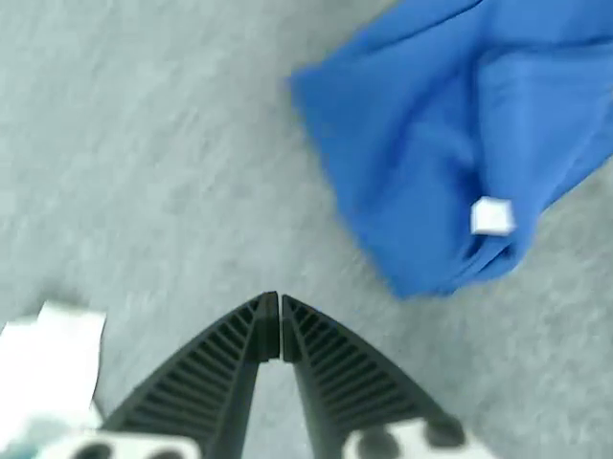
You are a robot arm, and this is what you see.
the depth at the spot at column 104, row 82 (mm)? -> Roughly 274 millimeters.
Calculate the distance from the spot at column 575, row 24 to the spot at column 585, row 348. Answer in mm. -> Roughly 180 millimeters.
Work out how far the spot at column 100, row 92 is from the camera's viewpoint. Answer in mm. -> Roughly 274 millimeters.
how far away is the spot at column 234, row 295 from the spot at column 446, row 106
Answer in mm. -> Roughly 167 millimeters.
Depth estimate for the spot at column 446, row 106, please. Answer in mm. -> Roughly 243 millimeters.
